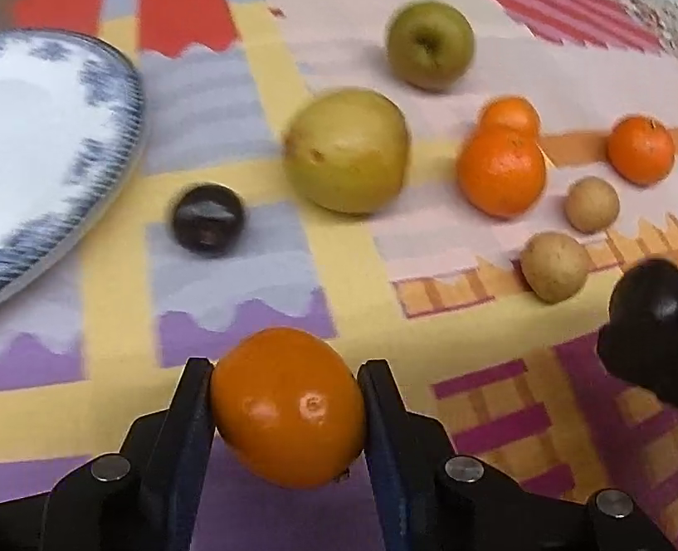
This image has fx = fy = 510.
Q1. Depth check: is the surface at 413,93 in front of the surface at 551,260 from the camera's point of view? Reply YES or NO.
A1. NO.

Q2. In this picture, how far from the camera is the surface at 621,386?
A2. About 17.8 cm.

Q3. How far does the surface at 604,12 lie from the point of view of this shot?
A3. About 40.9 cm.

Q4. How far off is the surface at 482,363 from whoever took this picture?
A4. About 17.6 cm.

